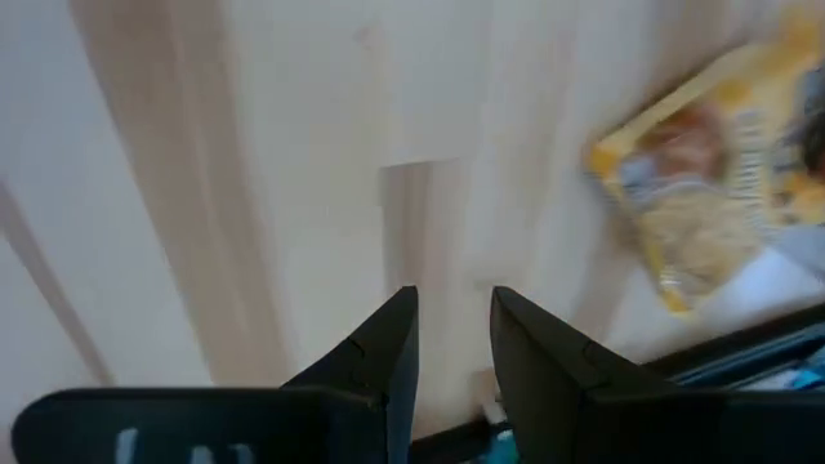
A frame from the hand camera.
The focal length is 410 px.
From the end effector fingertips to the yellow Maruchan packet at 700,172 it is 5.9 in.
